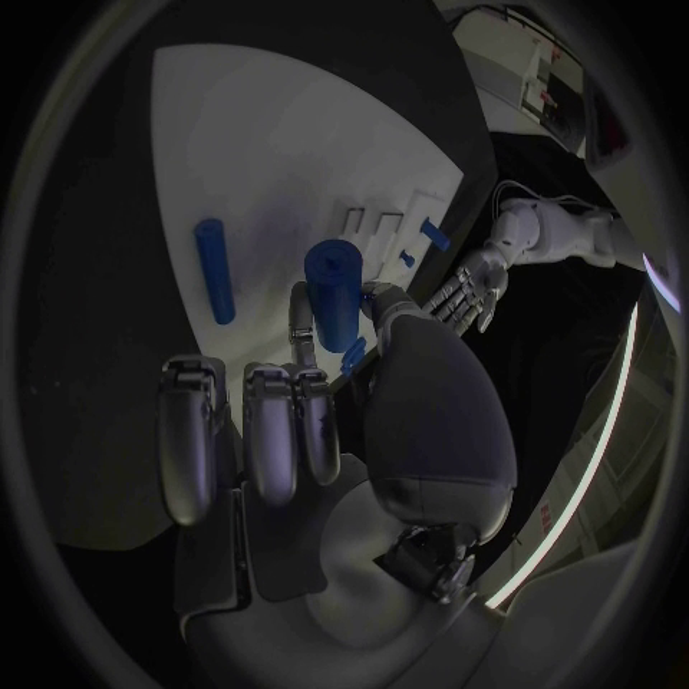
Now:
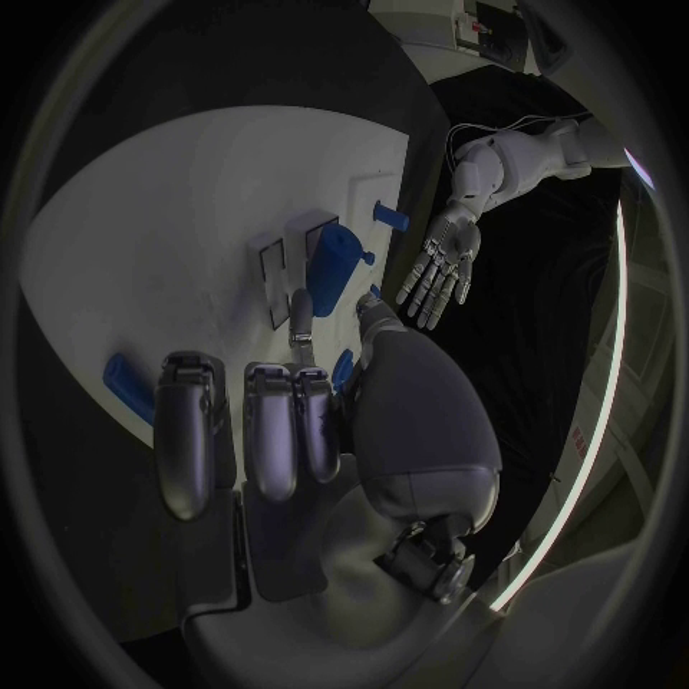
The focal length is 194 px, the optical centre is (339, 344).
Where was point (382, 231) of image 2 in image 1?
[423, 243]
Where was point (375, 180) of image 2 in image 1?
[431, 199]
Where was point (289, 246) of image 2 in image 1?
[367, 217]
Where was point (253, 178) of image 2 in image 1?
[360, 152]
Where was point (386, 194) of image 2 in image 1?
[435, 215]
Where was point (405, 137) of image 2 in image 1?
[460, 173]
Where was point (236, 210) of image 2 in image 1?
[342, 168]
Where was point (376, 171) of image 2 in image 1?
[433, 192]
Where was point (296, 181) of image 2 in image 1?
[383, 171]
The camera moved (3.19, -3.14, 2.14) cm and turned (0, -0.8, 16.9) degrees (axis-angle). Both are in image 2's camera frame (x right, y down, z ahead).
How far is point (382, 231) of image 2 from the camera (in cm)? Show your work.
In image 1: (423, 243)
Lens distortion: too large to triangulate
Depth by eye ≈ 26.0 cm
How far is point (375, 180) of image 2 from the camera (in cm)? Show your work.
In image 1: (431, 199)
Lens distortion: too large to triangulate
Depth by eye ≈ 18.3 cm
